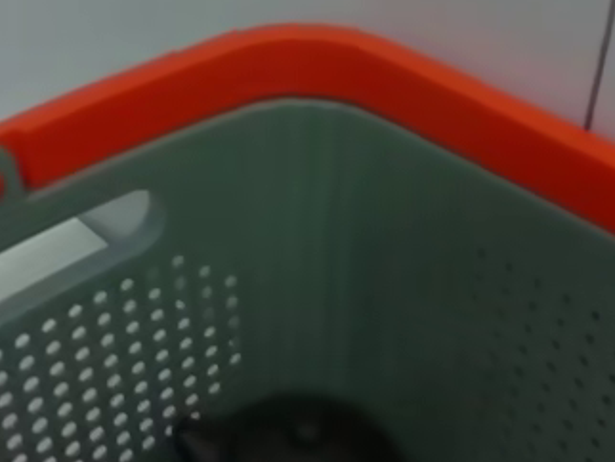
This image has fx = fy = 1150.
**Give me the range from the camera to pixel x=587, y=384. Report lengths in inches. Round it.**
around 15 in

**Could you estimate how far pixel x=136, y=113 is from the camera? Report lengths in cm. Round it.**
around 36 cm

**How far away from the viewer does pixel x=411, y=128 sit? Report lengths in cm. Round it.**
around 38 cm

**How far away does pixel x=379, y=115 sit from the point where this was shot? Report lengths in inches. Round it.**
around 15 in

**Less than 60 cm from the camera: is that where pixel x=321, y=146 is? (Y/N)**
Y

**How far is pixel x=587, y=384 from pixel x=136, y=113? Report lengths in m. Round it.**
around 0.17 m

